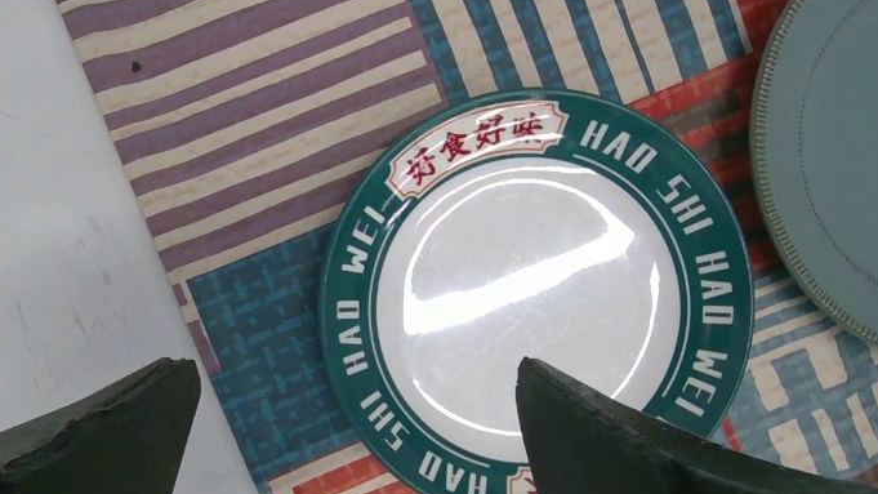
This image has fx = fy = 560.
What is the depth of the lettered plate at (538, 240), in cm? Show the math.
Physical span: about 19.9 cm
Edges: (340, 397), (724, 196)
Span in pixels = sqrt((724 - 340)^2 + (397 - 196)^2) = 433 px
Distance from the camera = focal length * physical span / span in pixels = 560 * 19.9 / 433 = 25.7 cm
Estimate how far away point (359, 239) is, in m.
0.26
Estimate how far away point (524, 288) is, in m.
0.27
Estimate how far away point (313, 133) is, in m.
0.27
